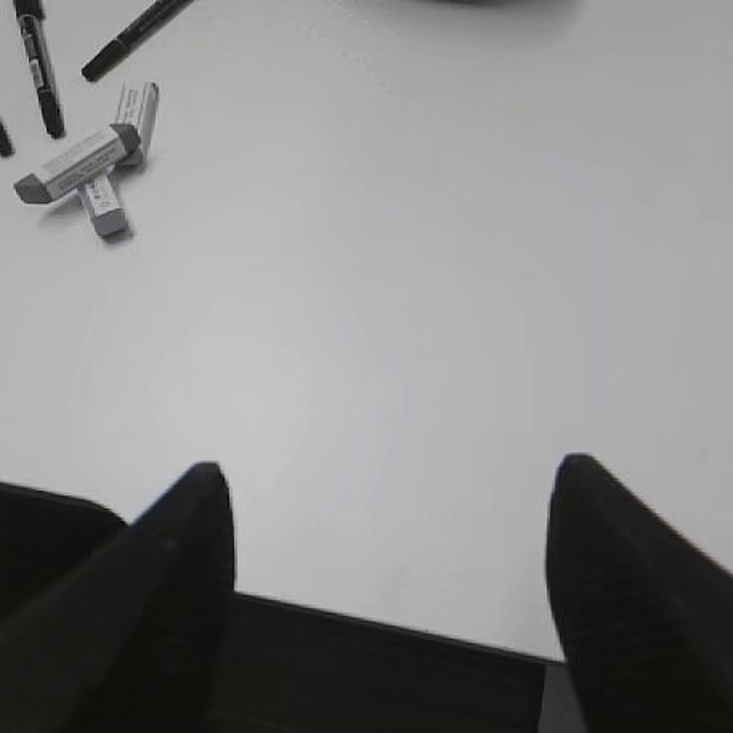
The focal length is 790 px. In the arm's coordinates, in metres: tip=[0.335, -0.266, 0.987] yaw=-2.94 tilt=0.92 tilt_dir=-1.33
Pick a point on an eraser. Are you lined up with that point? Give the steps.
Eraser: at (98, 196)
Where the gripper would land if it went straight down: (415, 677)
Error right in the picture ≈ -0.154 m
Error up in the picture ≈ 0.225 m
Picture right, in the arm's axes = (cos(yaw), sin(yaw)) = (cos(-2.94), sin(-2.94)) = (-0.980, -0.200)
Picture up, in the arm's axes = (-sin(yaw), cos(yaw)) = (0.200, -0.980)
Move = error right × picture right + error up × picture up = -0.154 × (-0.980, -0.200) + 0.225 × (0.200, -0.980) = (0.196, -0.190) m
Goal = tip + move = (0.335, -0.266) + (0.196, -0.190) = (0.531, -0.456) m
Distance to move = √(0.196² + (-0.190)²) = 0.273 m
Lined up (within 0.02 m)? 0.273 ≥ 0.02, so no
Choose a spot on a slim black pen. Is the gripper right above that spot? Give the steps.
Slim black pen: at (119, 47)
Where the gripper would land if it went straight down: (415, 677)
Error right in the picture ≈ -0.161 m
Error up in the picture ≈ 0.336 m
Picture right, in the arm's axes = (cos(yaw), sin(yaw)) = (cos(-2.94), sin(-2.94)) = (-0.980, -0.200)
Picture up, in the arm's axes = (-sin(yaw), cos(yaw)) = (0.200, -0.980)
Move = error right × picture right + error up × picture up = -0.161 × (-0.980, -0.200) + 0.336 × (0.200, -0.980) = (0.225, -0.297) m
Goal = tip + move = (0.335, -0.266) + (0.225, -0.297) = (0.560, -0.563) m
Distance to move = √(0.225² + (-0.297)²) = 0.373 m
Lined up (within 0.02 m)? 0.373 ≥ 0.02, so no
